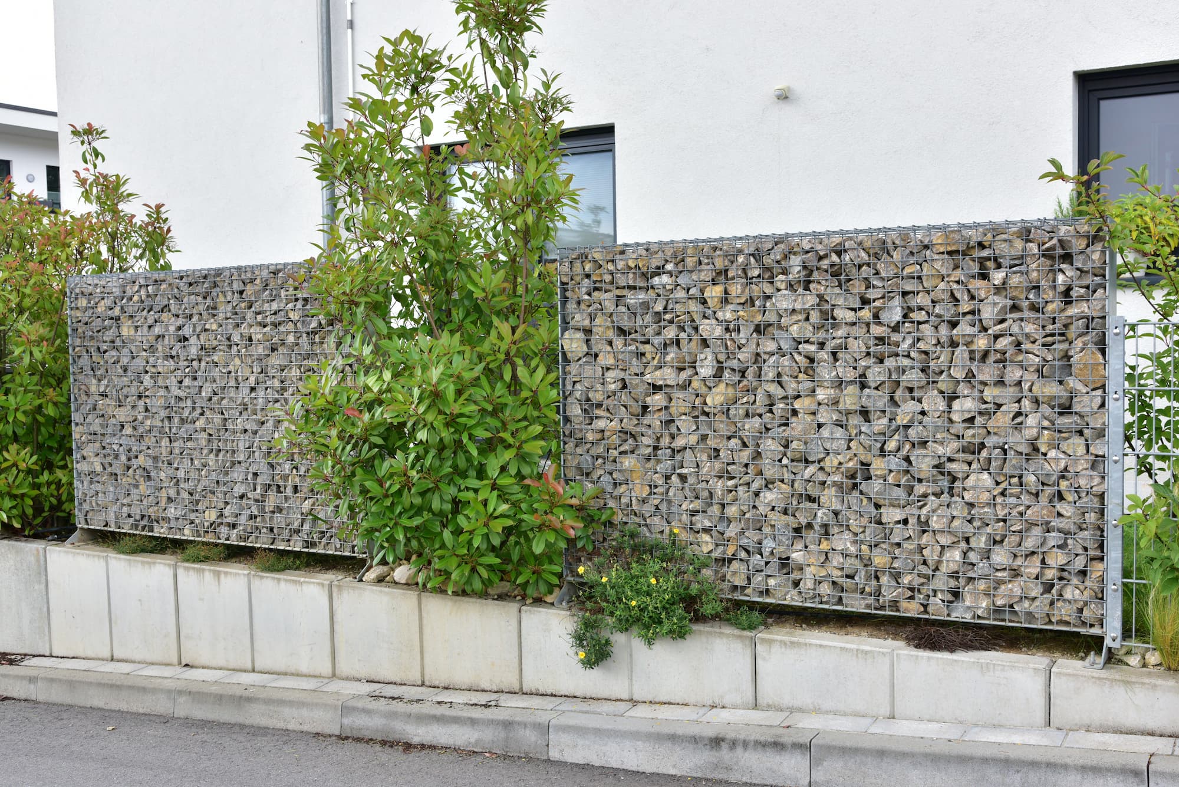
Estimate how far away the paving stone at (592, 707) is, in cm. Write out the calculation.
Edge pixels: (559, 704), (629, 709)
Actual size ≈ 34.0 cm
Size in the image = √((629 - 559)² + (709 - 704)²) = 70 px
Focal length ≈ 1020 px
Distance = focal length × actual size / size in the image = 1020 × 34.0 / 70 = 495.4 cm
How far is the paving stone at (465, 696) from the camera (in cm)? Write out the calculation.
Edge pixels: (432, 695), (498, 700)
Actual size ≈ 33.6 cm
Size in the image = √((498 - 432)² + (700 - 695)²) = 66 px
Distance = focal length × actual size / size in the image = 1020 × 33.6 / 66 = 519.3 cm
